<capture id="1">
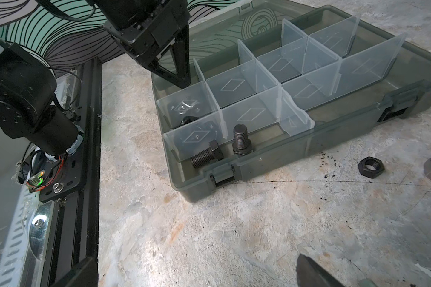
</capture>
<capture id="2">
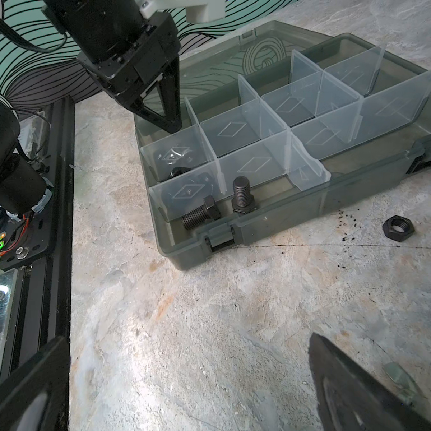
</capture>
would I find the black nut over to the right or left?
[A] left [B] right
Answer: B
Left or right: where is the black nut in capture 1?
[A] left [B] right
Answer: B
